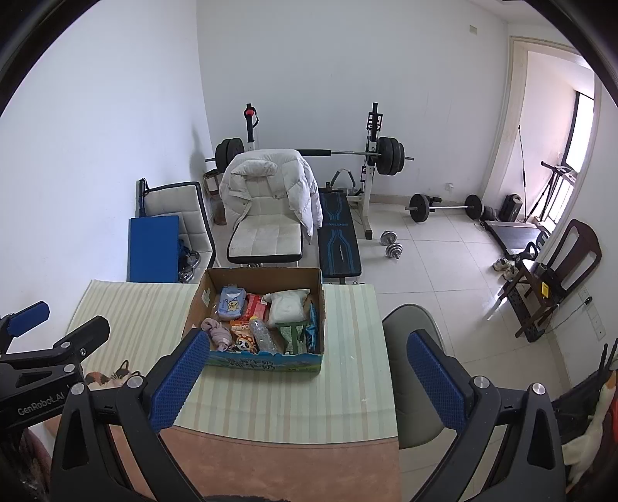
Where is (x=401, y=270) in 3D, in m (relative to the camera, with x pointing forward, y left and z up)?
(1.747, -0.759, -0.042)

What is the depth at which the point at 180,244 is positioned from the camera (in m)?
1.26

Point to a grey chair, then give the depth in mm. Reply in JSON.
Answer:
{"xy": [400, 373], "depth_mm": 525}

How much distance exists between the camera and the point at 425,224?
218.7cm

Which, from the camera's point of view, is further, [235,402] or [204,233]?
[204,233]

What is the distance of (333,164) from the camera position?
2061 mm

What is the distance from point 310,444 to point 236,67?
2367 millimetres

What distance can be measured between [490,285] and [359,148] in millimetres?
1738

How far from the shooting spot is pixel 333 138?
1.94 m

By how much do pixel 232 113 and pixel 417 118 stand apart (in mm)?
1693

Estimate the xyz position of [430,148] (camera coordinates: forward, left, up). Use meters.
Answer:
(1.927, -1.264, 1.167)

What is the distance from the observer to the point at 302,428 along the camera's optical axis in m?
0.46

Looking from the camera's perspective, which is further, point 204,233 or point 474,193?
point 474,193

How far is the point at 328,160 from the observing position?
6.687 ft

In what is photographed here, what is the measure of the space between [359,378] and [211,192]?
2022 mm

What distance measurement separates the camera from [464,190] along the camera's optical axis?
224.8 cm

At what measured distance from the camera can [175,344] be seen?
0.60 m

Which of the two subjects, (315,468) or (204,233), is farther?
(204,233)
